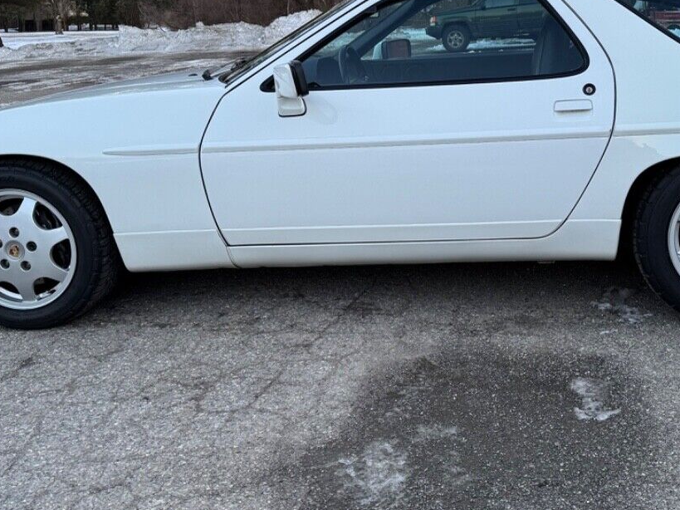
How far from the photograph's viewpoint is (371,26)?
3592 millimetres

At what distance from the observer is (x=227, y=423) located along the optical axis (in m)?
3.05

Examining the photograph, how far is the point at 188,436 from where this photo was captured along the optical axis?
118 inches

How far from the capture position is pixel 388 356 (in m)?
3.46

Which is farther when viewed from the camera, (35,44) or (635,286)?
(35,44)

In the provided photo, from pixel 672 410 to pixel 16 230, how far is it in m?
2.65

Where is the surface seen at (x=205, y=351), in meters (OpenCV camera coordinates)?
(-0.51, 0.37, 3.65)

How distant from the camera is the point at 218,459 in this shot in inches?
111

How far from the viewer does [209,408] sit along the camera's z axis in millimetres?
3168

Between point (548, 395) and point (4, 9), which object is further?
point (4, 9)

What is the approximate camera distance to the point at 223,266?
12.6 ft

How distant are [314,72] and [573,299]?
4.84ft

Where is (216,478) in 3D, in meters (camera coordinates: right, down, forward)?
(-0.35, 0.64, 2.73)

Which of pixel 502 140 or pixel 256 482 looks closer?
pixel 256 482

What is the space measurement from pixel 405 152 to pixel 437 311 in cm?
78

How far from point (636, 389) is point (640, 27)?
1.38m

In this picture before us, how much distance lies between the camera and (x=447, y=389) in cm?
315

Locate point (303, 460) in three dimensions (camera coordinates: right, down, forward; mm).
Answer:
(-102, 608, 2783)

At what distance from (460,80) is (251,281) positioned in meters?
1.54

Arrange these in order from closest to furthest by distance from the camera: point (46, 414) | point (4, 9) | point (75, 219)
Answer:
point (46, 414), point (75, 219), point (4, 9)

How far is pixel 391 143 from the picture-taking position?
3.49 meters

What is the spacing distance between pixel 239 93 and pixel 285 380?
1149 mm

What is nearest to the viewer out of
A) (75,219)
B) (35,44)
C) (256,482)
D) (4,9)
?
(256,482)
